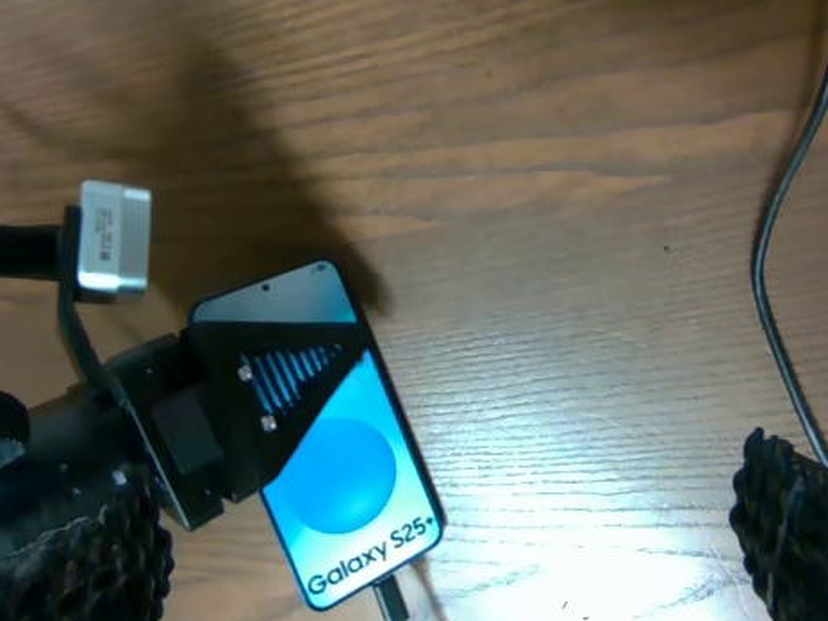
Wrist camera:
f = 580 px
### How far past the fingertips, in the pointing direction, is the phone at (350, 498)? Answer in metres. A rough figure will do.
Approx. 0.13m.

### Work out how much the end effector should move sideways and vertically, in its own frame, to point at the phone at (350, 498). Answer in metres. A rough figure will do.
0.04m to the left, then 0.11m down.

